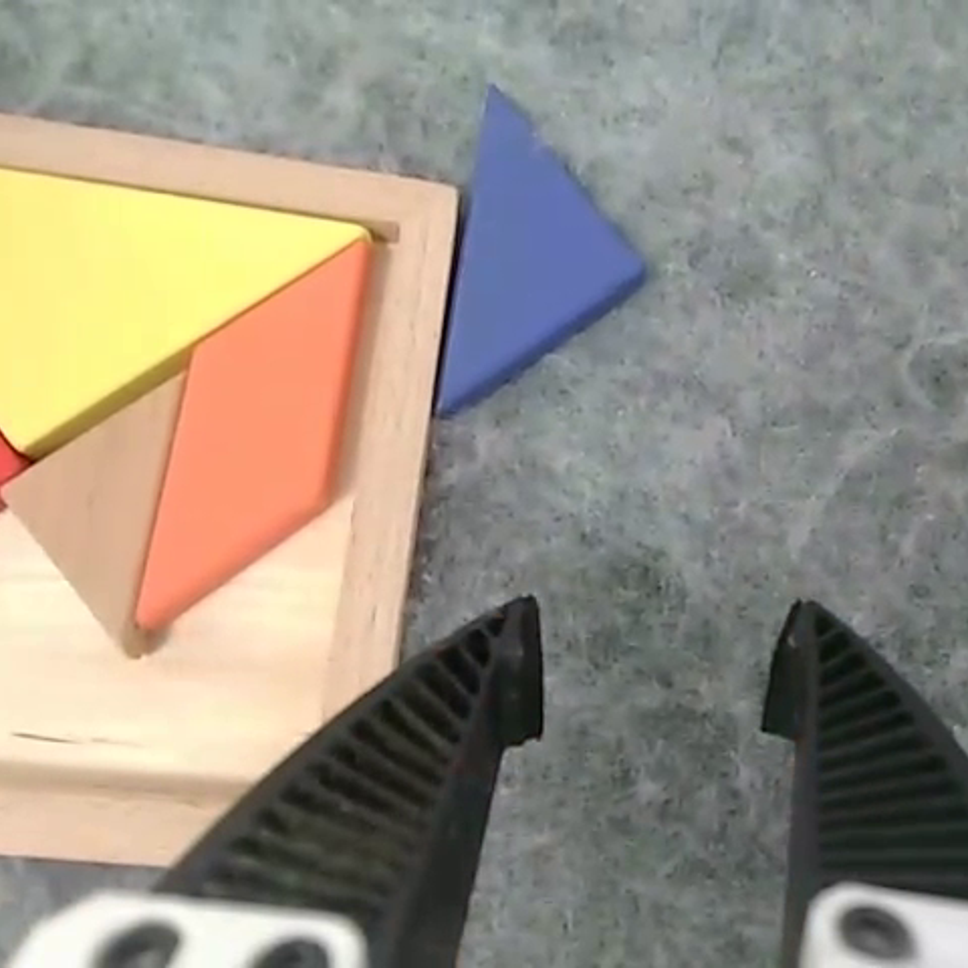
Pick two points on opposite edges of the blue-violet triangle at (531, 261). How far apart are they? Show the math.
Real size ≈ 3.4 cm
Endpoints: (461, 250), (642, 280)
Size in pixels = √((642 − 461)² + (280 − 250)²) = 183 px
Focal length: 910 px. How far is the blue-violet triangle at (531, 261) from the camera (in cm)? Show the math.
Distance = focal length × real size ÷ size in pixels = 910 × 3.4 ÷ 183 = 16.9 cm
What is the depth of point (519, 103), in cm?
18.5
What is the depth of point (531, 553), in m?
0.165
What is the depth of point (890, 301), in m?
0.185
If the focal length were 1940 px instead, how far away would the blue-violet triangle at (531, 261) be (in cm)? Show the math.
Distance = focal length × real size ÷ size in pixels = 1940 × 3.4 ÷ 183 = 36.0 cm
